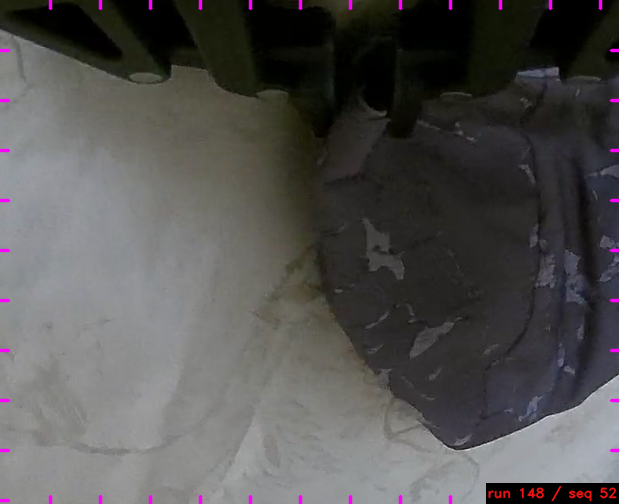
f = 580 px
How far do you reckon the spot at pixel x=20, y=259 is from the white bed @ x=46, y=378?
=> 3.1 centimetres.
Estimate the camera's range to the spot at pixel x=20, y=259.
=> 10.0 centimetres.
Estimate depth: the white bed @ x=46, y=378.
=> 11.7 centimetres.
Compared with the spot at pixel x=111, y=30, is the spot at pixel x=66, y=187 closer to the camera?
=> No.
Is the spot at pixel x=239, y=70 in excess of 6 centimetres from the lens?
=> Yes.
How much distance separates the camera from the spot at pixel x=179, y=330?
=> 13.3 centimetres.
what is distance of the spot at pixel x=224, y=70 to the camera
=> 8.8 centimetres.
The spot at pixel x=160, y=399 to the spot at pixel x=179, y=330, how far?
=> 2.1 centimetres.
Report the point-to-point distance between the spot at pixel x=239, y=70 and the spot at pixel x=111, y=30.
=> 2.2 centimetres.
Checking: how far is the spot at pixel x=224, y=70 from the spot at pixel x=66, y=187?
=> 3.7 centimetres.
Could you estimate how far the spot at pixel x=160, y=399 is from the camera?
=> 14.0 centimetres.
